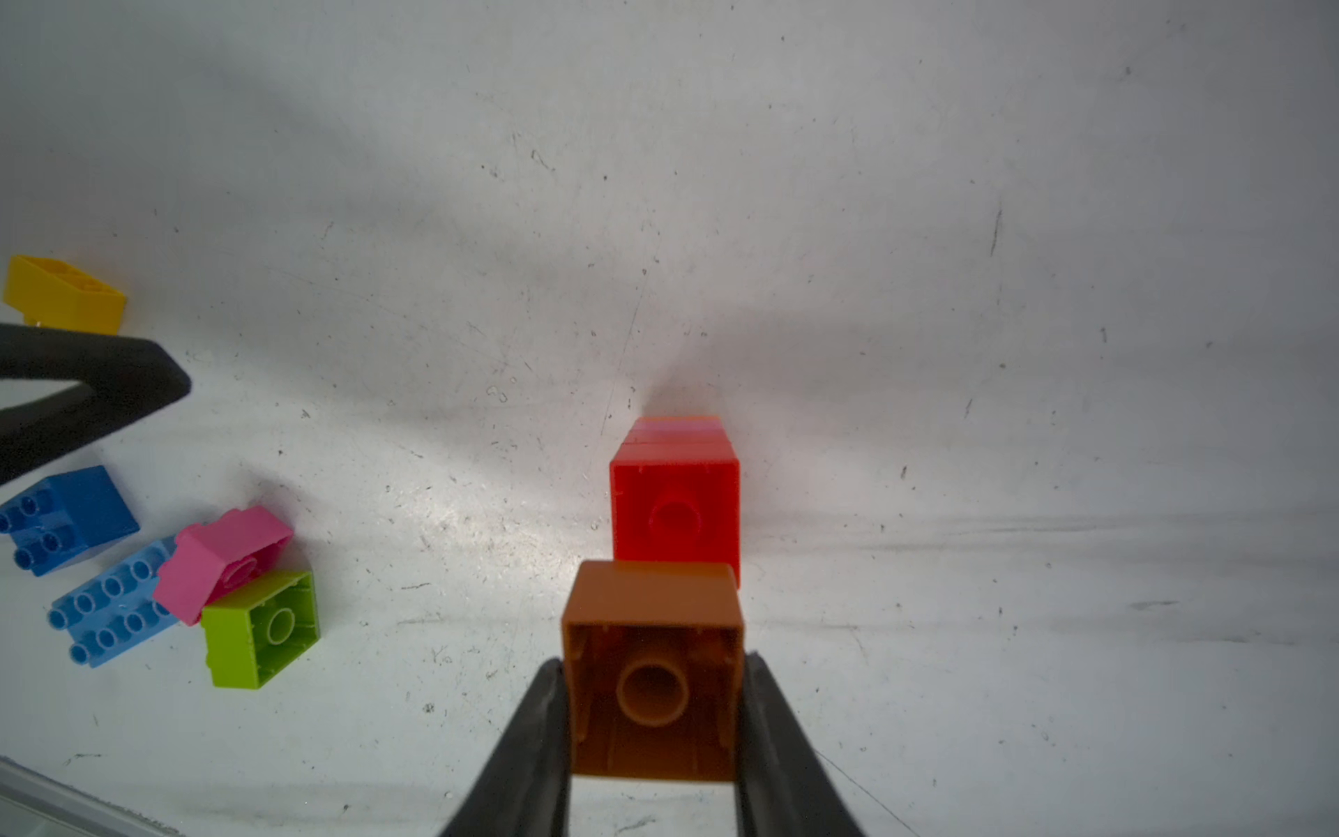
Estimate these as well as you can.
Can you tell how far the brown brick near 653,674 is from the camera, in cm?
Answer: 8.9 cm.
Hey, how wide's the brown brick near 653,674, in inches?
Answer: Around 1.2 in, I'd say.
